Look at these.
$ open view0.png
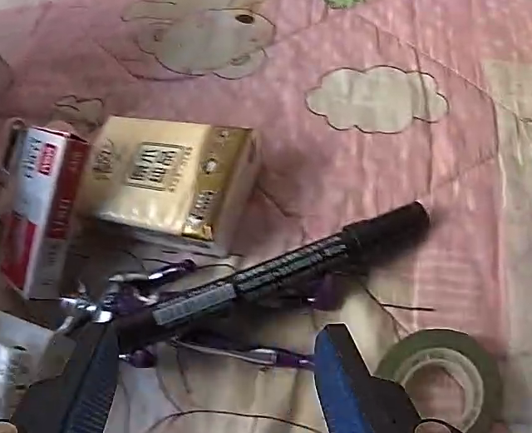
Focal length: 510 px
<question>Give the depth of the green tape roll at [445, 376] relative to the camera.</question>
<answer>16.9 centimetres</answer>
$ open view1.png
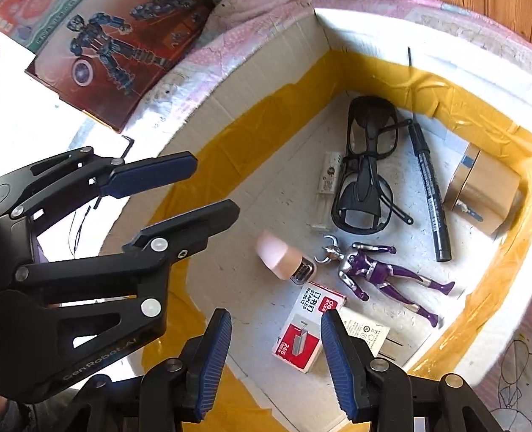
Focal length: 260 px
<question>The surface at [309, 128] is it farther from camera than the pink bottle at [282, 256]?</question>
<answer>yes</answer>
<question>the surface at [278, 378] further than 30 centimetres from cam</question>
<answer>no</answer>
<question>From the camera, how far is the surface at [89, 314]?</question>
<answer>6.7 centimetres</answer>
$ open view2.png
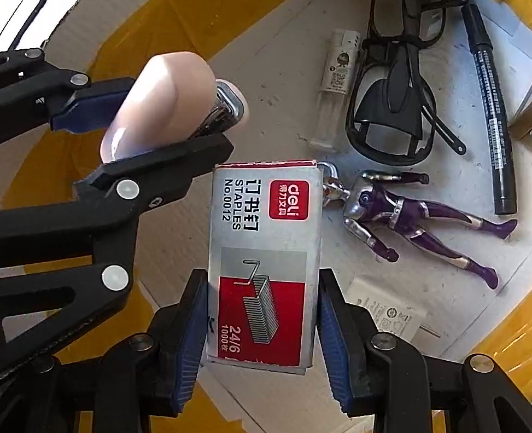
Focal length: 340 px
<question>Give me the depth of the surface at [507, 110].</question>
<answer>15.6 centimetres</answer>
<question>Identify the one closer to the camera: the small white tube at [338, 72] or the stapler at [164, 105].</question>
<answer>the stapler</answer>
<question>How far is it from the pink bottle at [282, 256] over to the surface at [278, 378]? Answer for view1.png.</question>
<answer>10.4 centimetres</answer>
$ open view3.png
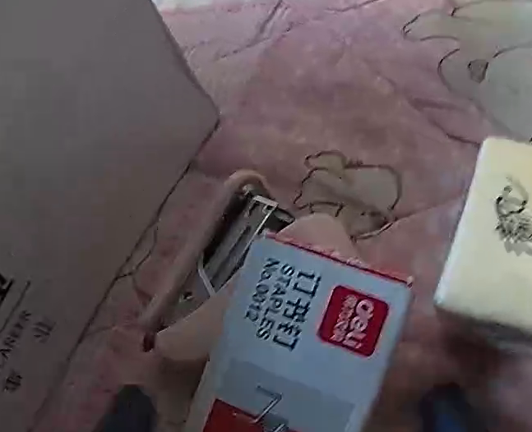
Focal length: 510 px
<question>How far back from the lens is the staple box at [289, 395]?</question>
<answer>9.7 centimetres</answer>
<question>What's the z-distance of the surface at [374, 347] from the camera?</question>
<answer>9.3 centimetres</answer>
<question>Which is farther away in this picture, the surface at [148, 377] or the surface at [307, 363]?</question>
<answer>the surface at [148, 377]</answer>
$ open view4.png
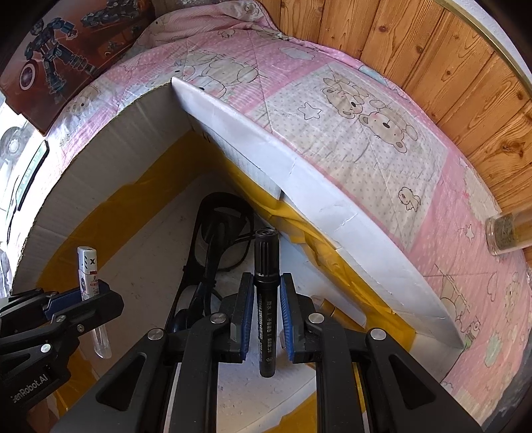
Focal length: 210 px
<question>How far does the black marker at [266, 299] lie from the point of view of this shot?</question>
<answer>11.6 centimetres</answer>
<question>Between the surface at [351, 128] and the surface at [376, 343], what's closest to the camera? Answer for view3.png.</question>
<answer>the surface at [376, 343]</answer>
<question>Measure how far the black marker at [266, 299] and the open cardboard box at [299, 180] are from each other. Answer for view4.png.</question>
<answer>7.3 centimetres</answer>
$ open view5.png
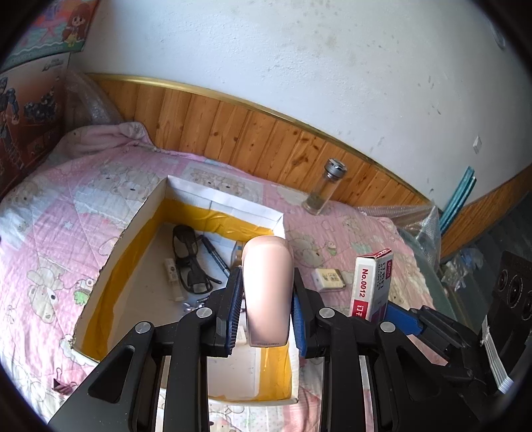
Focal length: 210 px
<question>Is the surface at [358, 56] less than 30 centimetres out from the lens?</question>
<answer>no</answer>
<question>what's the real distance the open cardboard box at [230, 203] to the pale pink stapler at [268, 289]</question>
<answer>27.8 centimetres</answer>
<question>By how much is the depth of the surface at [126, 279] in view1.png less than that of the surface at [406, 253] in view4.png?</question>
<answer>9.8 centimetres</answer>
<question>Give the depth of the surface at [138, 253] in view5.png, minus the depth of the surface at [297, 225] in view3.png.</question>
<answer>14.7 centimetres</answer>
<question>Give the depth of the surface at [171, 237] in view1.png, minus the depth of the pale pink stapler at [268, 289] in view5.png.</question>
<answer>2.1 centimetres</answer>
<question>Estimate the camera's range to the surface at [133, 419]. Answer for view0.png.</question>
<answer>18.1 centimetres</answer>
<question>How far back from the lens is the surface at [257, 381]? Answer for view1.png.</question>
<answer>19.4 centimetres</answer>
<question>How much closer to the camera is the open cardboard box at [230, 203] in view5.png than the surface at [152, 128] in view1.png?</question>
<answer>9.7 centimetres</answer>
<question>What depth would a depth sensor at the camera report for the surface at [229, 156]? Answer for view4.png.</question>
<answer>11.9 centimetres</answer>
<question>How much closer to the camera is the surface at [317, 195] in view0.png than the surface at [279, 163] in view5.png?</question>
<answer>46.4 centimetres</answer>
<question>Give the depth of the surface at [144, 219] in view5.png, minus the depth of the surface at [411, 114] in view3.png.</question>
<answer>10.4 centimetres</answer>
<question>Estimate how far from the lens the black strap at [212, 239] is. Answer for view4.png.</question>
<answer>16.1 centimetres</answer>
